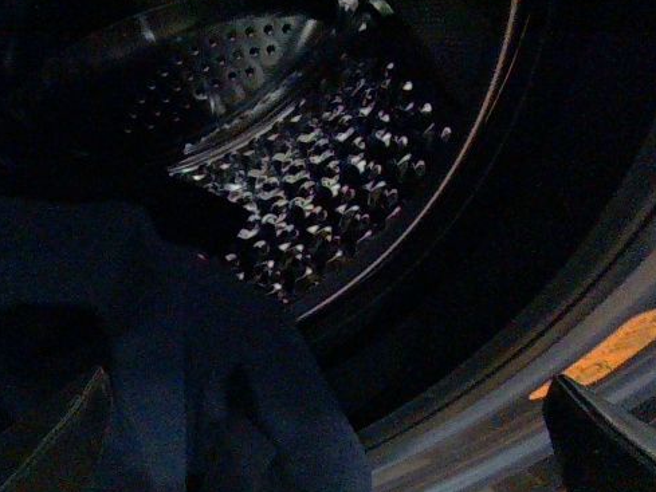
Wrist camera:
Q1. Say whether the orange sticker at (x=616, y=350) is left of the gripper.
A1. Nope

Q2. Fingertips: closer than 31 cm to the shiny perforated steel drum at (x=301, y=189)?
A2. Nope

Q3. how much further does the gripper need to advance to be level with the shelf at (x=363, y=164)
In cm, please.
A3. The camera can't see the shelf from here.

